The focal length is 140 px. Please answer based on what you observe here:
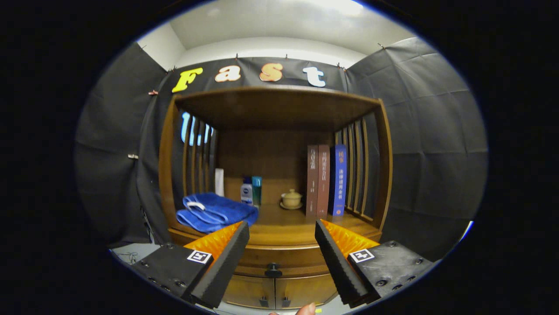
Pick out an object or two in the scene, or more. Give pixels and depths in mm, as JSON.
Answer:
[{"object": "table", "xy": [284, 227], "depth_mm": 349}, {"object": "closed wooden drawer", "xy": [279, 258], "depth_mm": 244}, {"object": "folded blue towel", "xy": [214, 212], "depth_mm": 295}, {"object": "brown wooden cabinet", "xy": [275, 175], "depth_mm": 598}]

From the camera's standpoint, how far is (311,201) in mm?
440

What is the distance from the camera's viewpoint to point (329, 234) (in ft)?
0.335

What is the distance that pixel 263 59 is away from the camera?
1000 millimetres

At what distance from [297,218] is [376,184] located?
0.698 m

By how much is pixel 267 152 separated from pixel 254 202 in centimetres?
24.2

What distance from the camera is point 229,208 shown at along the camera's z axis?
0.332m

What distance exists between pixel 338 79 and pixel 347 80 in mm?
114

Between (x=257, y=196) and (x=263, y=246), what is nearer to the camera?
(x=263, y=246)

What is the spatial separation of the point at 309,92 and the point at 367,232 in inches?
16.01

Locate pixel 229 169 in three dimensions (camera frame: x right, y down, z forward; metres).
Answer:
(-0.232, 0.031, 0.588)

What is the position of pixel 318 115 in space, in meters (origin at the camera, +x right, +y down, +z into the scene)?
(0.112, -0.172, 0.419)

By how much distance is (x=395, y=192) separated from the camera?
2.223 feet

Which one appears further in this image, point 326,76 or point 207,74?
point 326,76

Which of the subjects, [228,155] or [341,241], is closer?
[341,241]

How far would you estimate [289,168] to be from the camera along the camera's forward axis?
1.979 feet

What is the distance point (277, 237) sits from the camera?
295 mm

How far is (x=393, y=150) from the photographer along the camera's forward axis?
71.8 cm
